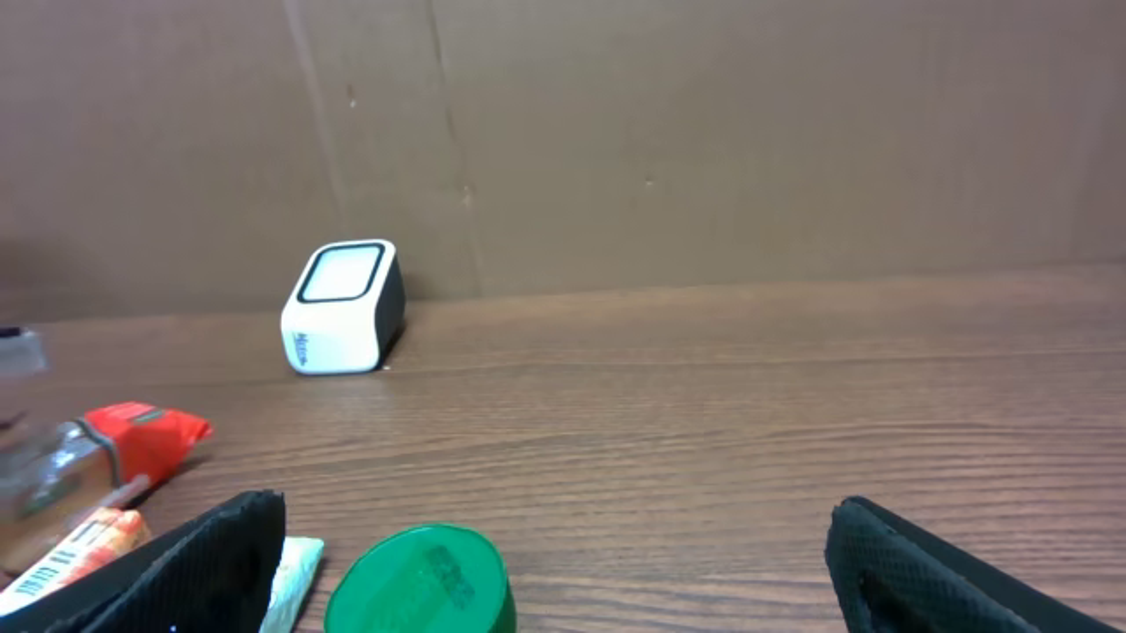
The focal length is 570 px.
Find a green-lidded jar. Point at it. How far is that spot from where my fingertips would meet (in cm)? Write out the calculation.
Where the fingertips would meet: at (556, 523), depth ≈ 9.5 cm
Green-lidded jar: at (424, 586), depth ≈ 20.7 cm
Forward = object depth − fingertip depth = 20.7 − 9.5 = 11.2 cm
Right of the fingertips ≈ -4.8 cm
Down from the fingertips ≈ 6.4 cm
Straight-line distance = √(forward² + right² + down²) = √(11.2² + (-4.8)² + 6.4²) = 13.8 cm
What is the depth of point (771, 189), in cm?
56.7
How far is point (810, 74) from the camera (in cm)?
51.9
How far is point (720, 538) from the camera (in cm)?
31.1
